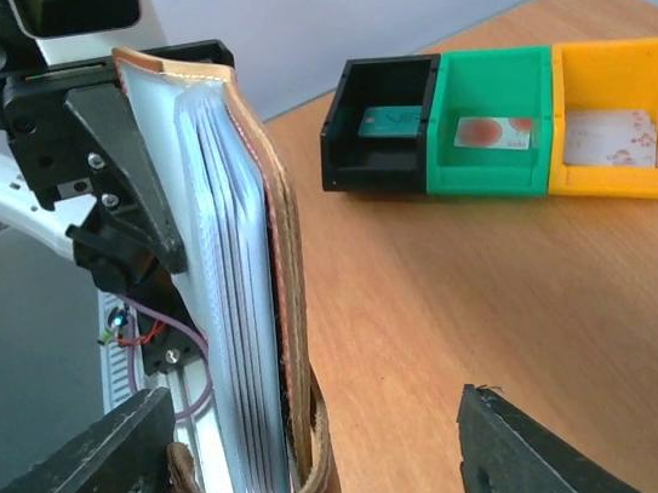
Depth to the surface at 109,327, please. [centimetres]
It's 55cm away.
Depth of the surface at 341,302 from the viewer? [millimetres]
Estimated at 500mm.
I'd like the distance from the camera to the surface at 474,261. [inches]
I'd say 19in.
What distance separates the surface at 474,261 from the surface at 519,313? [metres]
I'd say 0.07m.
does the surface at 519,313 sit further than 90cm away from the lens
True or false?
False
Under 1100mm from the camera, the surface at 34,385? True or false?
True
